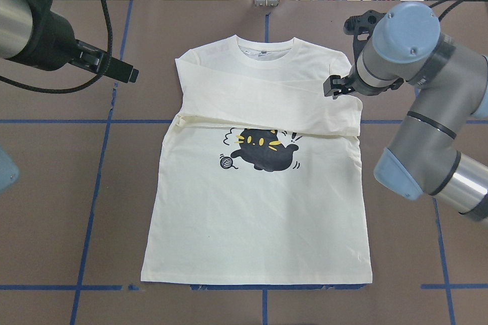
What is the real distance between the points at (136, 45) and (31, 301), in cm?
67.6
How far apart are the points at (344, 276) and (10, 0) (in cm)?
71.8
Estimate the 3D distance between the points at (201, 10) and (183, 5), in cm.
5.8
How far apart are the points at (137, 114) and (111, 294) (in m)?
0.43
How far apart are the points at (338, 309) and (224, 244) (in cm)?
28.3
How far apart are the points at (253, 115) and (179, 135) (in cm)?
19.4
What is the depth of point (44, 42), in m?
0.41
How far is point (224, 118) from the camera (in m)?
0.89
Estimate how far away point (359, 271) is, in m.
0.76
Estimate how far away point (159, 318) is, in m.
0.73
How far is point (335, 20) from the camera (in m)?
1.02
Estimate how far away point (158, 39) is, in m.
0.98
